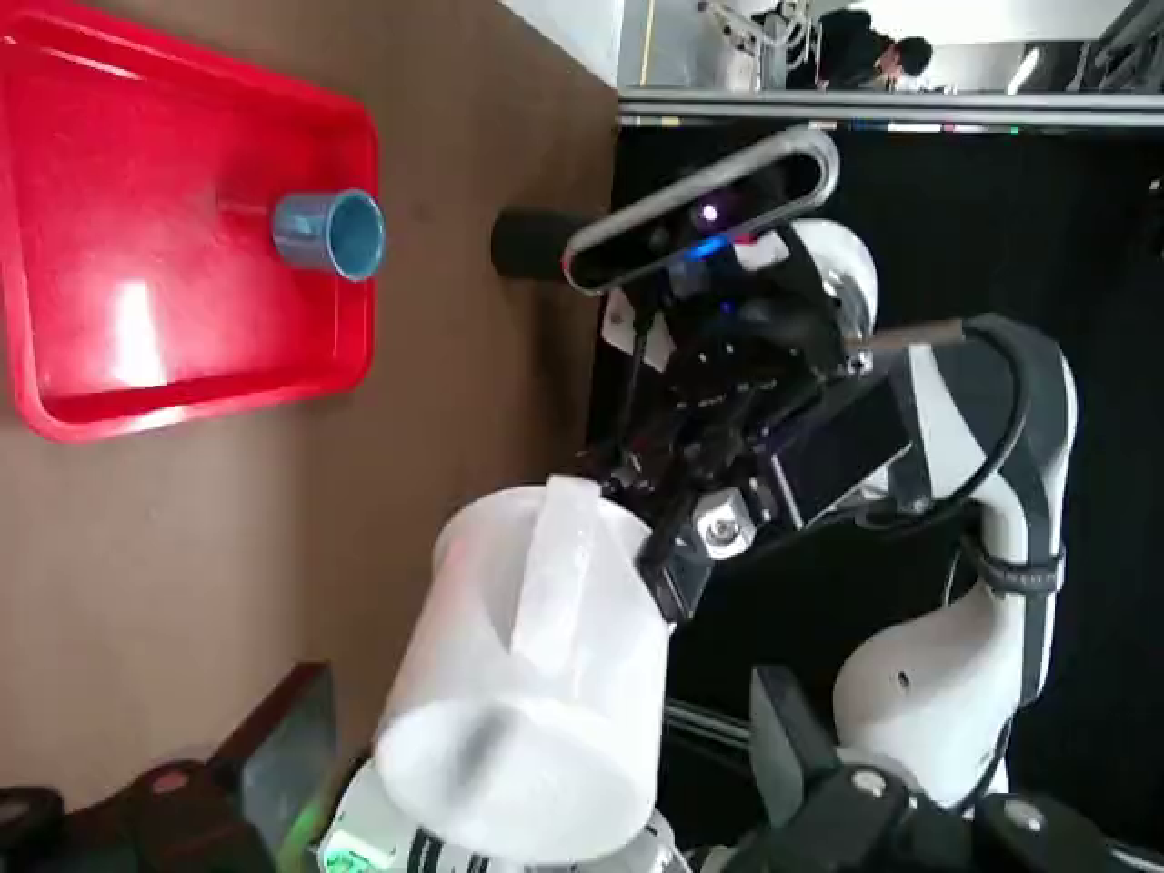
**Question:** narrower than 3cm, the blue cup at <324, 231>?
**Answer:** No

**Question:** What depth would a depth sensor at the camera report for the red tray at <159, 313>? Round it. Reply in plain English.
**Answer:** The distance between the camera and the red tray at <159, 313> comes out to 54cm.

**Question:** Is the white cup at <522, 722> farther from the camera than the blue cup at <324, 231>, or is it the other way around? Reply in plain English.
**Answer:** Of the two, the white cup at <522, 722> and the blue cup at <324, 231>, the farther is the blue cup.

**Question:** Give me the direct distance from the red tray at <159, 313> to the blue cup at <324, 231>. Round it. Reply in plain English.
**Answer:** The distance of the red tray at <159, 313> from the blue cup at <324, 231> is about 15cm.

**Question:** What's the biggest dimension of the blue cup at <324, 231>? Round it. Reply in plain English.
**Answer:** Physically, the blue cup at <324, 231> is about 10cm in length.

